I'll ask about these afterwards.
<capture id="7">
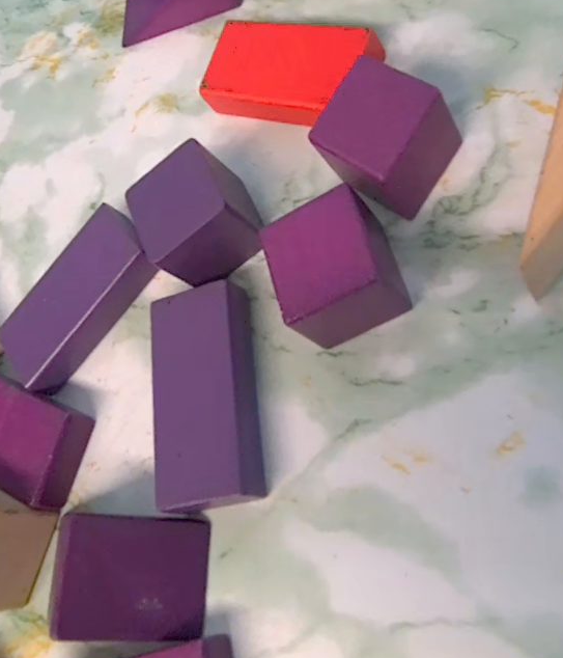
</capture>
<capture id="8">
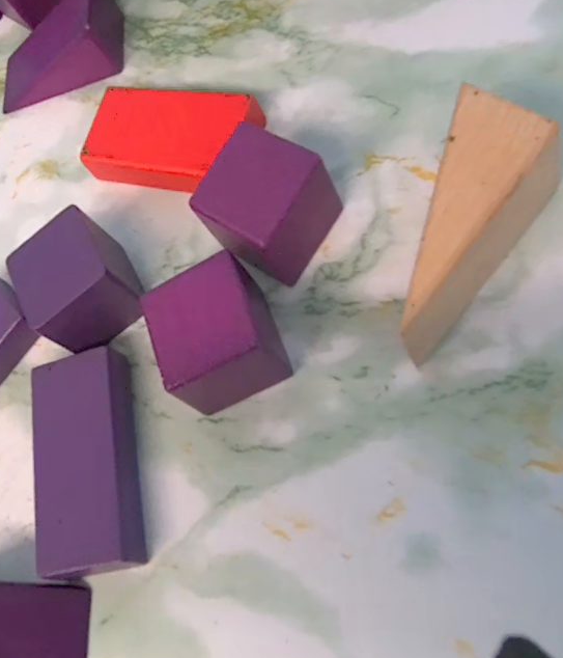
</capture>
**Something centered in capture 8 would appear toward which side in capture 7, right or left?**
right

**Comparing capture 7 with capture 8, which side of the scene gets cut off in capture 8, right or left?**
left

